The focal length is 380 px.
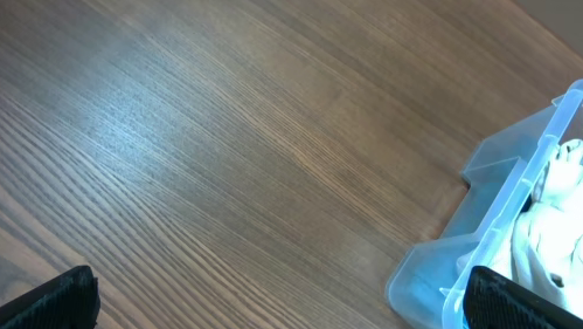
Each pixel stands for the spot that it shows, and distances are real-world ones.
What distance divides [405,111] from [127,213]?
1.056 feet

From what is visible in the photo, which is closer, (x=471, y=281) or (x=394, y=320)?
(x=471, y=281)

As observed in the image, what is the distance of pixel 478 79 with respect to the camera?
0.48 m

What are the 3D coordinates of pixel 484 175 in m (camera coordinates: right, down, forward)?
(0.205, 0.011, 0.406)

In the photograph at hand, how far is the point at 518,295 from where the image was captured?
0.255ft

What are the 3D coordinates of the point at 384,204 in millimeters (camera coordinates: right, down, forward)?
(101, 43, 417)

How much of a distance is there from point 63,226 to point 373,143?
321mm

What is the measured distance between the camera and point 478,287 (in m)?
0.09

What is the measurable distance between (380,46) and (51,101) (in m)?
0.36

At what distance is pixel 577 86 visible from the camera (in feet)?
1.10

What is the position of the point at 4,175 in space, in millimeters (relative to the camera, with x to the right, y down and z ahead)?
(-261, 10, 336)

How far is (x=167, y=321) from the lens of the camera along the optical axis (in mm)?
345

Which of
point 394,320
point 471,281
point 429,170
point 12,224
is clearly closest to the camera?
point 471,281

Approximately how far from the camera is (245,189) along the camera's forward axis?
1.263 feet

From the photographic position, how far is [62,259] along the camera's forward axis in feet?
1.10

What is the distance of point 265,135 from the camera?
402 mm

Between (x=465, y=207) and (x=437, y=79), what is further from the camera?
(x=437, y=79)

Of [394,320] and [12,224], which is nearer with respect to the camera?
[12,224]

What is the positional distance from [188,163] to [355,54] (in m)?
0.23

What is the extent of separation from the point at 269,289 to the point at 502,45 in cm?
43.5

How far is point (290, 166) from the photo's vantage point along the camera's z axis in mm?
401

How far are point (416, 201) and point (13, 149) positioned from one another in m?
0.41

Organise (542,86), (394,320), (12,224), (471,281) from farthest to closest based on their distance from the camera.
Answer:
(542,86)
(394,320)
(12,224)
(471,281)
